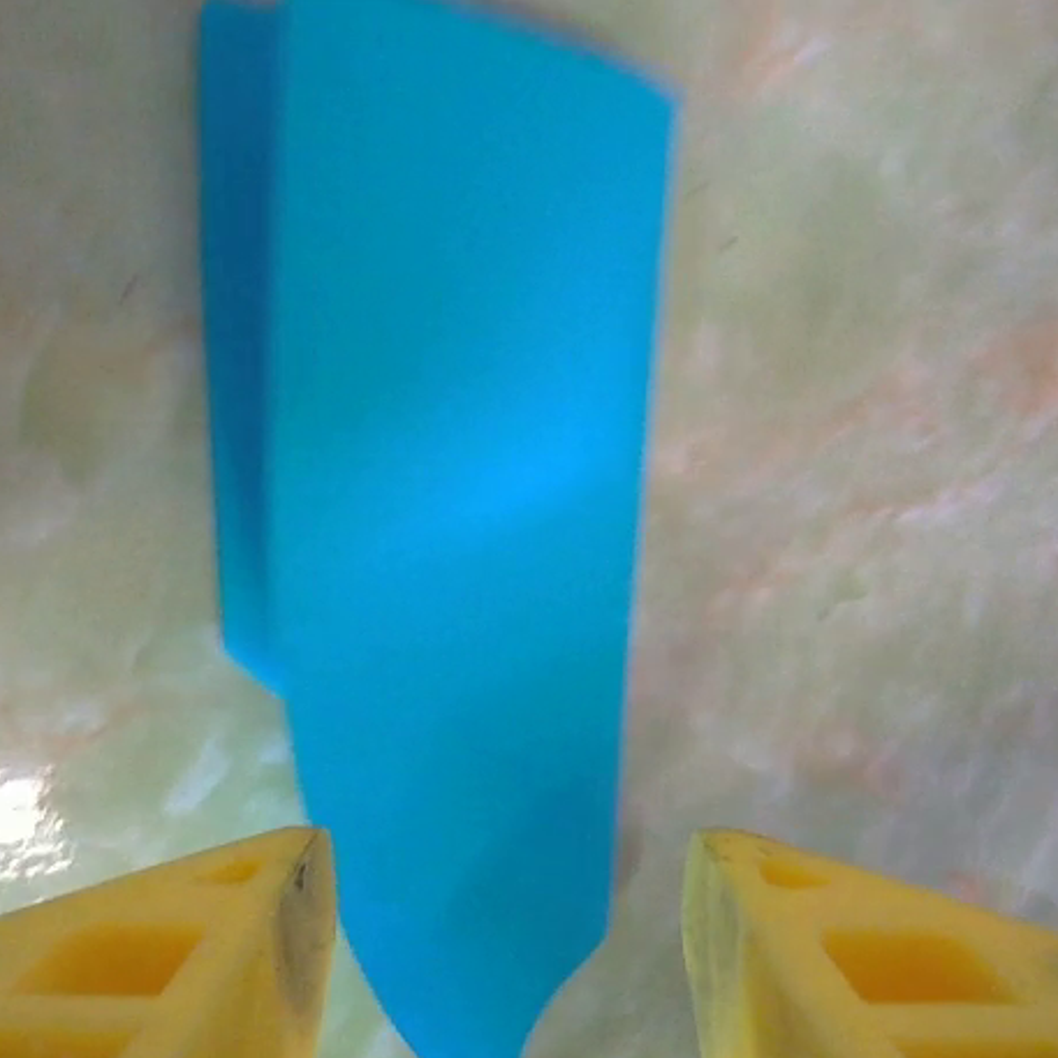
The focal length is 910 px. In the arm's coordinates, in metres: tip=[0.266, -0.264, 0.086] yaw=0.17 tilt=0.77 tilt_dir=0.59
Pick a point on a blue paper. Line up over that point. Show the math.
Blue paper: pixel (438, 306)
Spot straight below the gripper: (215, 634)
Error right in the picture ≈ 0.039 m
Error up in the picture ≈ 0.053 m
Picture right, in the arm's axes = (cos(yaw), sin(yaw)) = (cos(0.17), sin(0.17)) = (0.986, 0.169)
Picture up, in the arm's axes = (-sin(yaw), cos(yaw)) = (-0.169, 0.986)
Move = error right · picture right + error up · picture up = 0.039 · (0.986, 0.169) + 0.053 · (-0.169, 0.986) = (0.029, 0.059) m
New position = tip + move = (0.266, -0.264) + (0.029, 0.059) = (0.295, -0.205) m
Distance to move = √(0.029² + 0.059²) = 0.066 m
Lined up before moving (within 0.02 m)? 0.066 ≥ 0.02, so no
